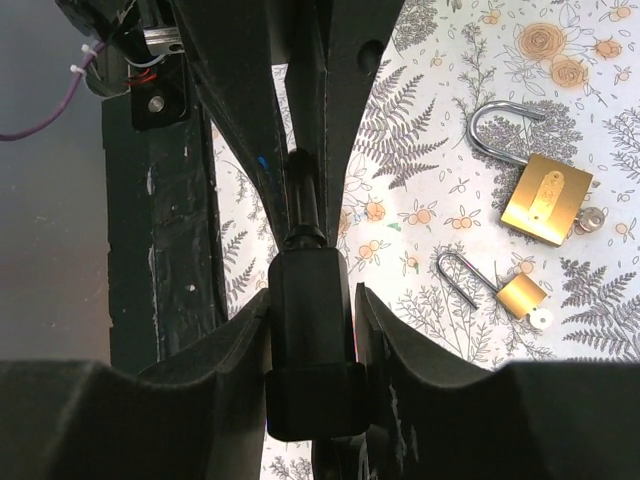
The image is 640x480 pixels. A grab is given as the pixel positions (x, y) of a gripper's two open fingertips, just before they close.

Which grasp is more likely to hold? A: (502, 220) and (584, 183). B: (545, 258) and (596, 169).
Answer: B

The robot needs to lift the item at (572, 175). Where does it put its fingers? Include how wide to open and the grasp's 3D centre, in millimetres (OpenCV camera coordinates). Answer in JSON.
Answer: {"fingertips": [[501, 184], [587, 220]], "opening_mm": 72, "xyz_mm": [187, -36, 328]}

